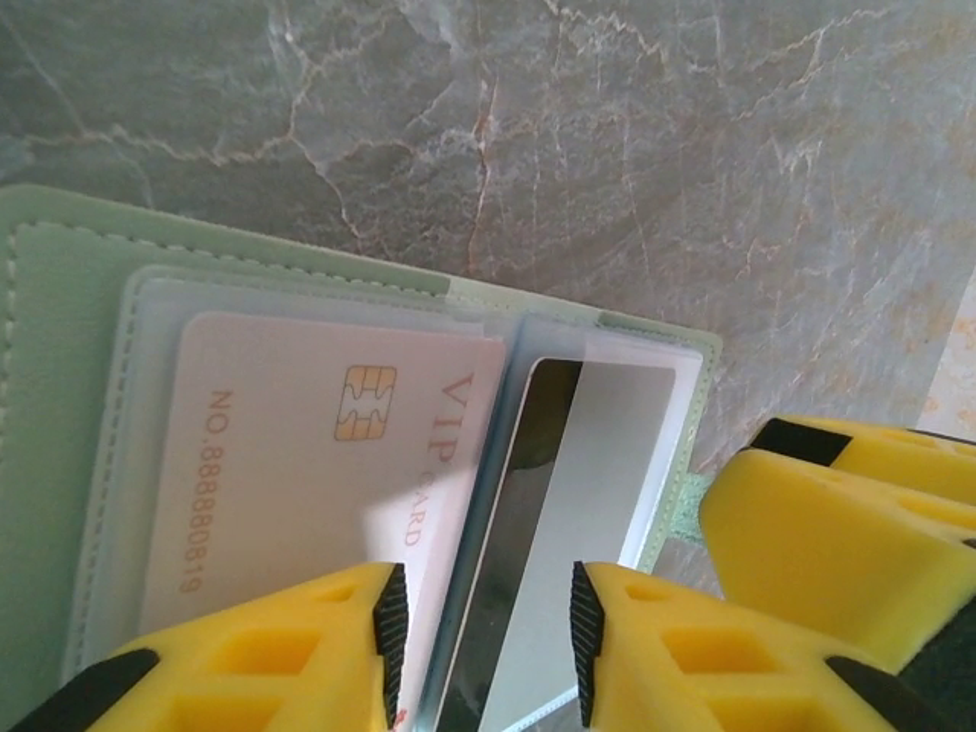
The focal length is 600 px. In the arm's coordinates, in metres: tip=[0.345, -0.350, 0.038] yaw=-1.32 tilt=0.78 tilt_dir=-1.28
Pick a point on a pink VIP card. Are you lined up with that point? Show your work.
Pink VIP card: at (292, 459)
Spot straight below the gripper: (424, 541)
Gap right in the image ≈ -0.021 m
Gap up in the image ≈ 0.026 m
Image right, in the arm's axes = (cos(yaw), sin(yaw)) = (cos(-1.32), sin(-1.32)) = (0.248, -0.969)
Image up, in the arm's axes = (-sin(yaw), cos(yaw)) = (0.969, 0.248)
Move = gap right × image right + gap up × image up = -0.021 × (0.248, -0.969) + 0.026 × (0.969, 0.248) = (0.020, 0.027) m
New position = tip + move = (0.345, -0.350) + (0.020, 0.027) = (0.365, -0.323) m
Distance to move = √(0.020² + 0.027²) = 0.034 m
Lined up (within 0.02 m)? 0.034 ≥ 0.02, so no
